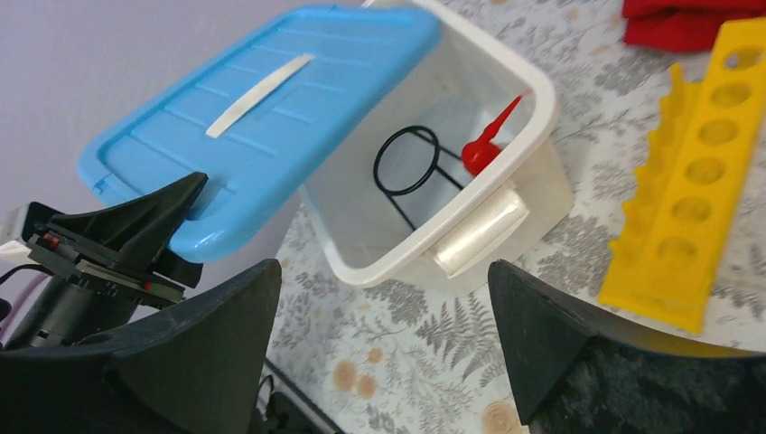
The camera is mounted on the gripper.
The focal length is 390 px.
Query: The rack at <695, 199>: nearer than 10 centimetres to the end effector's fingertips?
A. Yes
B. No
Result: B
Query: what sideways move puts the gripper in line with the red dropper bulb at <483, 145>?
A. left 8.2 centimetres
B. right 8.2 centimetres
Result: B
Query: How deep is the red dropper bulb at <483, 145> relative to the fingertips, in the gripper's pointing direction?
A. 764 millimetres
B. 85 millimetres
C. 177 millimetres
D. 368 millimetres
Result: C
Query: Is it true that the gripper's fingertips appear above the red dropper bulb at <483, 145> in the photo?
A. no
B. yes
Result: A
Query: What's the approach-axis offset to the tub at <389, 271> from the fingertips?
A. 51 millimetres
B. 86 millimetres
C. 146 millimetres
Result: B
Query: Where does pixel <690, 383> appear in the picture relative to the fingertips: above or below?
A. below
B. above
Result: A
